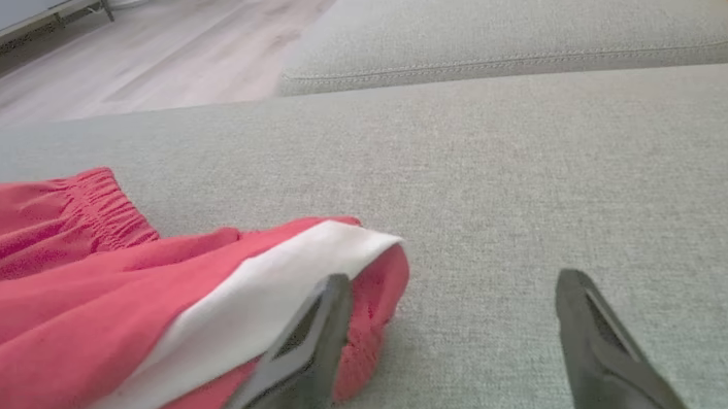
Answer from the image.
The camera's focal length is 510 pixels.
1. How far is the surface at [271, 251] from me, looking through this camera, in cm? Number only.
14.4
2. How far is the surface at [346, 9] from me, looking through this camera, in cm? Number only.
71.8
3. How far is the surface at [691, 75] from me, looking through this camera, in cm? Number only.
31.7
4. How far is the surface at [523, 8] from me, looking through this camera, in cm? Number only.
57.1
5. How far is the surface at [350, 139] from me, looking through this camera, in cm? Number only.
30.7
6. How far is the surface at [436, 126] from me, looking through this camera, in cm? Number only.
30.3
